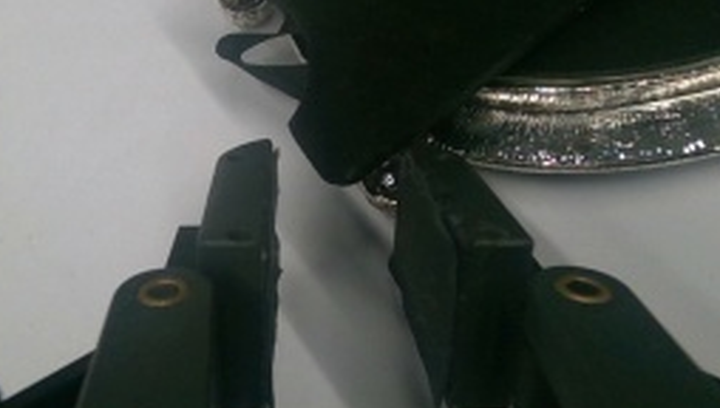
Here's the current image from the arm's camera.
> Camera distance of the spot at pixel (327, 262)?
approx. 11.6 cm
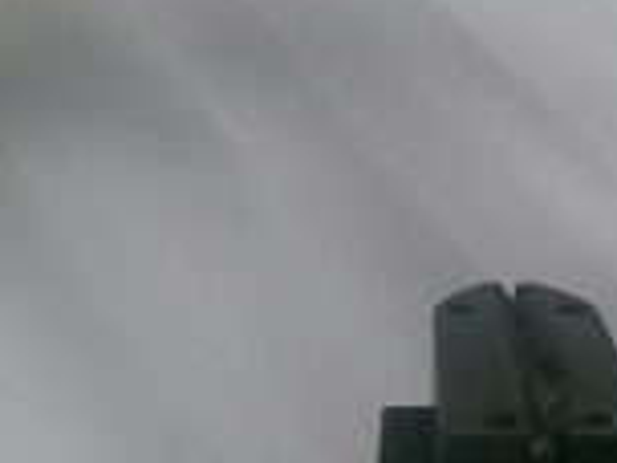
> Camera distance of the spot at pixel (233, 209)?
approx. 17.1 cm
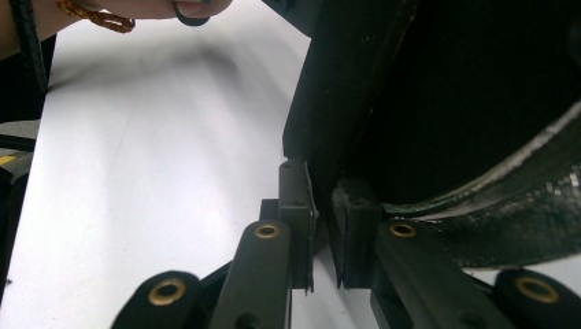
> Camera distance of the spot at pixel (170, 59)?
approx. 23.9 cm
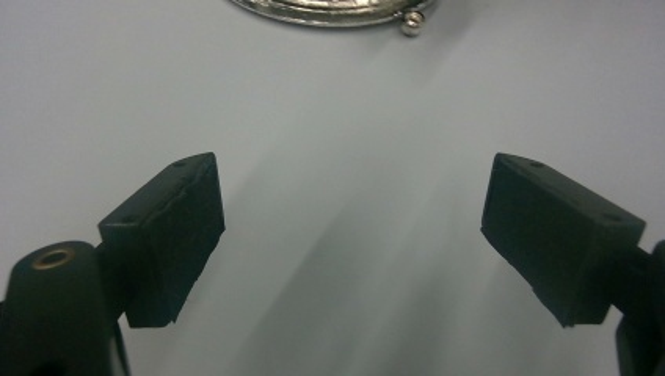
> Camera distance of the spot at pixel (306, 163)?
approx. 14.5 cm
